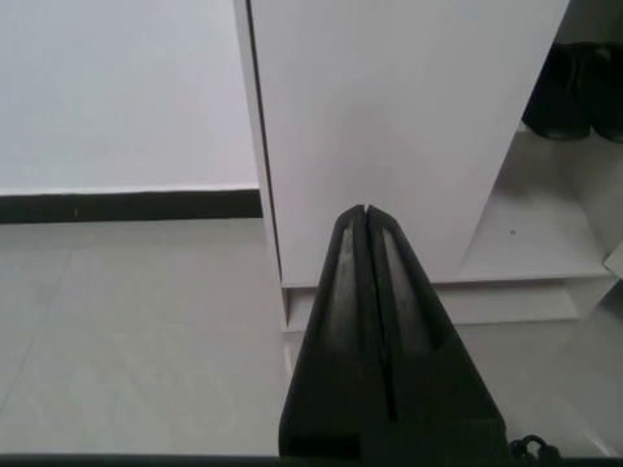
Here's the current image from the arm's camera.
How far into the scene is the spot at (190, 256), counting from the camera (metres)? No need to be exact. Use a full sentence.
The picture puts the spot at (190, 256) at a depth of 0.54m.

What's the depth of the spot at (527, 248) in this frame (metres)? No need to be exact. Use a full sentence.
The camera's distance to the spot at (527, 248) comes out to 0.44m.

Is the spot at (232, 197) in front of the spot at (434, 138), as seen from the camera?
no

